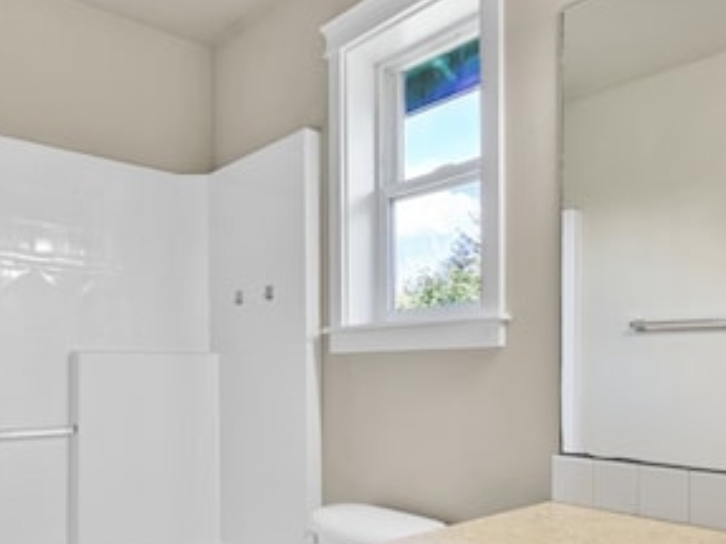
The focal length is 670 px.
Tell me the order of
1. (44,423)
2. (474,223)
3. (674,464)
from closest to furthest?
(674,464) < (474,223) < (44,423)

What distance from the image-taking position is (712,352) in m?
1.22

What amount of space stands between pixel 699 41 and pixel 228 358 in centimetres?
202

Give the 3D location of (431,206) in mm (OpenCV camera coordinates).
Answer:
(223, -188, 2094)

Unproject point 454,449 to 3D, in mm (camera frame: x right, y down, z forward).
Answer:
(254, 487, 1762)

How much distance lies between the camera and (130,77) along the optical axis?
2.95 m

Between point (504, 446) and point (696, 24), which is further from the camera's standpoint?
point (504, 446)

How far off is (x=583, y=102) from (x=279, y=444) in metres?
1.55

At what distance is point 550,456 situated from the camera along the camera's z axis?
1.49 m

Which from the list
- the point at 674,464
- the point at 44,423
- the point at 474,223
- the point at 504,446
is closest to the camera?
the point at 674,464

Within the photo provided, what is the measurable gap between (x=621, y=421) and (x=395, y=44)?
1.40m

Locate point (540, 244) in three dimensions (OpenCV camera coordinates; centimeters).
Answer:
(43, -6, 158)

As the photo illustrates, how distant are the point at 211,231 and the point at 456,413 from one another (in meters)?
1.55

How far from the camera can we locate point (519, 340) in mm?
1609

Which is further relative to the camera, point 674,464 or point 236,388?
point 236,388

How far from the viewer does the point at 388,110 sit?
2317 millimetres

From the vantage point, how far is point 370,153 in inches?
89.9

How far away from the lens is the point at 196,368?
2.83 m

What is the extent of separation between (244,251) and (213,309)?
1.10ft

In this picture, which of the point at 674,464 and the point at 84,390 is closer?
the point at 674,464

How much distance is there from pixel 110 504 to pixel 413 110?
1805 mm

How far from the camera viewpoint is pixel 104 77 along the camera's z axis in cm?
289

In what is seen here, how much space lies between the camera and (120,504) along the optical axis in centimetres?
257
